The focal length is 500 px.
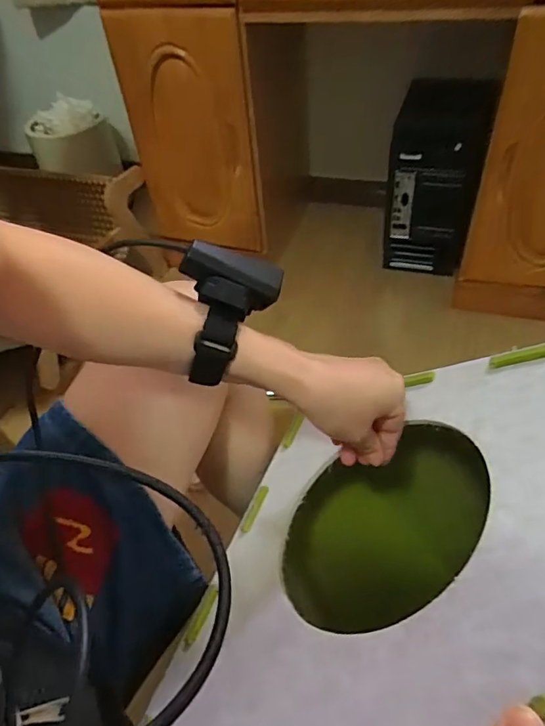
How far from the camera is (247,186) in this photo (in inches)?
41.88

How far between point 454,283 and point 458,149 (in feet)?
0.89

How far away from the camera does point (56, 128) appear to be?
4.273 feet

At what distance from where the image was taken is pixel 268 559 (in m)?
0.41

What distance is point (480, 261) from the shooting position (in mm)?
1017

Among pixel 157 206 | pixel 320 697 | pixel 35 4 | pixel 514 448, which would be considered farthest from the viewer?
pixel 35 4

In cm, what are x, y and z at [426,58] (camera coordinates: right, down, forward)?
(34.3, -67.8, 110.5)

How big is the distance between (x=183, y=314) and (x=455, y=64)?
1.11 meters

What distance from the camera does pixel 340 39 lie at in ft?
3.54

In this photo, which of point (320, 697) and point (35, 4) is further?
point (35, 4)

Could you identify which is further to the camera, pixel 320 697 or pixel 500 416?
pixel 500 416

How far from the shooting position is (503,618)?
25.6cm

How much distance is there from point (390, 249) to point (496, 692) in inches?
41.48

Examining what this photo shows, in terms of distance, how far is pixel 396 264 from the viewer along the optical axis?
1.20 metres

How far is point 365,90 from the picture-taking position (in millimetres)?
1232

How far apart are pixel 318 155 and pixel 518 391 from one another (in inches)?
51.55

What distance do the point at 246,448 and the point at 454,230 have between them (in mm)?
846

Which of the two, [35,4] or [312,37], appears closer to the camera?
[312,37]

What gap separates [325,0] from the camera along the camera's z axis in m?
0.79

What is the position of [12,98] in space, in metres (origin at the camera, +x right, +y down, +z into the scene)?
(-0.784, -0.800, 1.498)

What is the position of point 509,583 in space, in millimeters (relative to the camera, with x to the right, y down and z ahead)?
(127, 118, 266)

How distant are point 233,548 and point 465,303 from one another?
83.8cm

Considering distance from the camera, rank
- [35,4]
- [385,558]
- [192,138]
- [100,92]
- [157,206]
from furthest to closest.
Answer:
[100,92] > [35,4] > [157,206] > [192,138] > [385,558]
